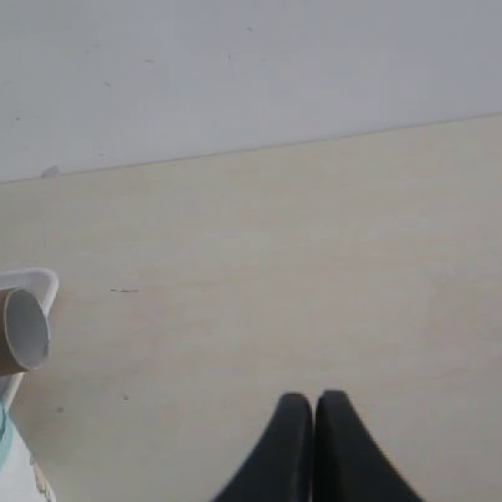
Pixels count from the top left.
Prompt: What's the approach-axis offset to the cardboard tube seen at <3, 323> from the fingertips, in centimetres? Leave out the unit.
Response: 23.1

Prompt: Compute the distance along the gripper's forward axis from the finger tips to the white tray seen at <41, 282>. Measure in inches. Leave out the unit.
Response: 14.0

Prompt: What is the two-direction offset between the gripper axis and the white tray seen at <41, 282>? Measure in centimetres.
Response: left: 21.4, then down: 10.6

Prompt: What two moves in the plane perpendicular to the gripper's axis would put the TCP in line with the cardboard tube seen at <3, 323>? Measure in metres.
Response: left: 0.182, then down: 0.083

